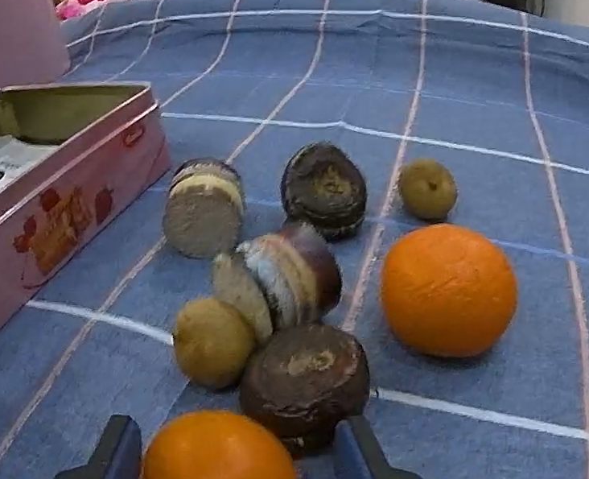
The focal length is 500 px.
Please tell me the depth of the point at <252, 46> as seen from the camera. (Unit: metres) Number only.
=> 0.427
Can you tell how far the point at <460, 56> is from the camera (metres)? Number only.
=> 0.376
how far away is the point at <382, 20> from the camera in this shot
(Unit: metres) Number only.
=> 0.399
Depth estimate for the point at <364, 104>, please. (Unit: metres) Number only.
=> 0.335
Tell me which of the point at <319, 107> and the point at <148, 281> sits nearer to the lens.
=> point at <148, 281>
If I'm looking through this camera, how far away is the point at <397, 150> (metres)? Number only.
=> 0.277
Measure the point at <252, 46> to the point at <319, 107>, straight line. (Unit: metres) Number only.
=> 0.139
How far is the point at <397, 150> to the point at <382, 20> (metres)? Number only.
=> 0.187
